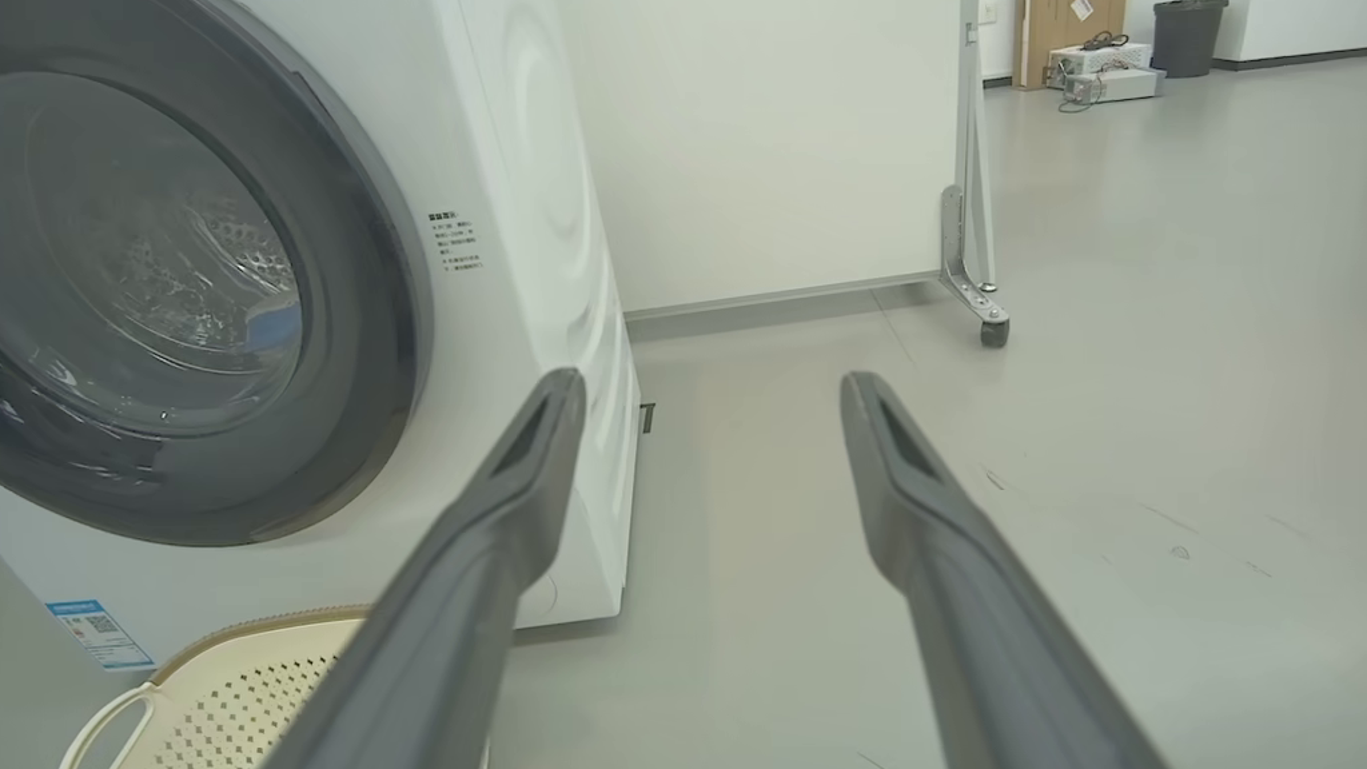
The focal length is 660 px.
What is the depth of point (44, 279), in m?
0.532
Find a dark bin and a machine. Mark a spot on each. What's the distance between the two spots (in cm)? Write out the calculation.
Dark bin: at (1188, 18), depth ≈ 240.3 cm
Machine: at (222, 258), depth ≈ 54.4 cm
Gap in the image plane ≈ 260.5 cm
Depth gap = 240.3 - 54.4 = 185.9 cm
Distance = √(gap in the image plane² + depth gap²) = √(260.5² + 185.9²) = 320.0 cm
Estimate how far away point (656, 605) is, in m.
0.722
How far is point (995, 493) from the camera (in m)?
0.797
